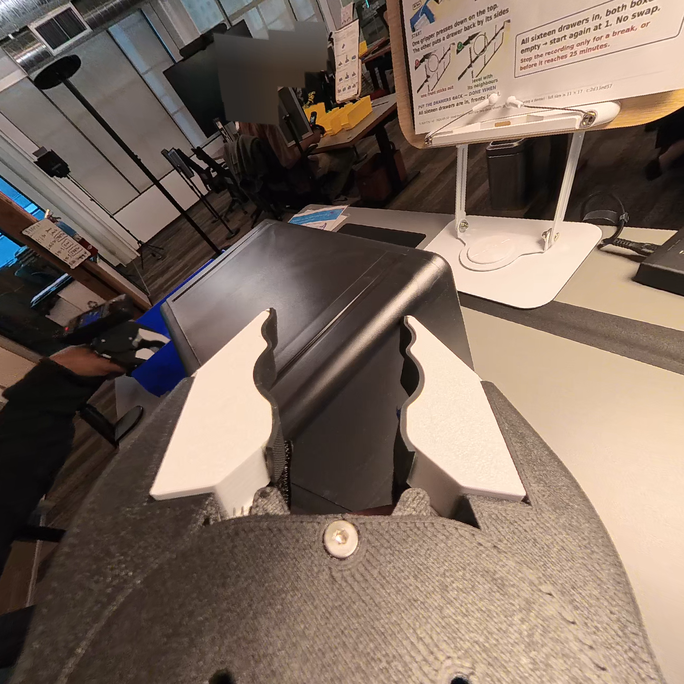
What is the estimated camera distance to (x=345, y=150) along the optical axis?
239.1 centimetres

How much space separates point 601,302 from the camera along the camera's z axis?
1.060 feet

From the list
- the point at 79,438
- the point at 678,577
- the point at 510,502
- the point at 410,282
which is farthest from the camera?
the point at 79,438

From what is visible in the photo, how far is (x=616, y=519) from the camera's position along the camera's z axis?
218mm

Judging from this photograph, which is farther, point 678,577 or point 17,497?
point 17,497

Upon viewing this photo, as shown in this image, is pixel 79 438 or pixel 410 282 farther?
pixel 79 438

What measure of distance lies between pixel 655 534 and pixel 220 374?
0.314 meters

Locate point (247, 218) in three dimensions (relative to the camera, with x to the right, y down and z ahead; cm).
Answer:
(-139.4, -182.5, 422.9)

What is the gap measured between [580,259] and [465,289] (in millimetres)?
137

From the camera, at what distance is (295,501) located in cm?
16.9

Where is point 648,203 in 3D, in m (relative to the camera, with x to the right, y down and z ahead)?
(1.492, -0.673, 1.395)

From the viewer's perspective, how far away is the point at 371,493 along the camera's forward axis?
0.712 feet

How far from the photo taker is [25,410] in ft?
1.410

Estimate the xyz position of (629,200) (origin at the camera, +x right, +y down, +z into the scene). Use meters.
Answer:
(1.458, -0.717, 1.456)

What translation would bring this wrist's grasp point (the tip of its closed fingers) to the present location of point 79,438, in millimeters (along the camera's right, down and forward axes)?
(-2295, 857, 2355)

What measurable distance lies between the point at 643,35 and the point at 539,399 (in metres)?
0.311

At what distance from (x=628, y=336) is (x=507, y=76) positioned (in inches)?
11.95

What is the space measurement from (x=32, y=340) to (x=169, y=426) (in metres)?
5.215

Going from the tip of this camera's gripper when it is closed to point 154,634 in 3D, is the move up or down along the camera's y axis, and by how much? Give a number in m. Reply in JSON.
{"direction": "down", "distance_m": 0.056}

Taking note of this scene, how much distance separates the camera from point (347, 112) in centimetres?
226.3

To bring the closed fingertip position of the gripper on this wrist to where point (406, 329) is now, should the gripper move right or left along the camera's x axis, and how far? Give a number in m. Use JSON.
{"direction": "right", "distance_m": 0.029}

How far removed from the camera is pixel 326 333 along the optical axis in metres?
0.163

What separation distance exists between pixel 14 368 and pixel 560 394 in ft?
14.636

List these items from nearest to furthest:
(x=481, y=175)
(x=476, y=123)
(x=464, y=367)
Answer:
(x=464, y=367) < (x=476, y=123) < (x=481, y=175)

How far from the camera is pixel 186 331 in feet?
0.792

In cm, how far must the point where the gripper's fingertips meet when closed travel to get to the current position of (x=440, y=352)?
6.3

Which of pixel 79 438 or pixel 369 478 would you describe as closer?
pixel 369 478
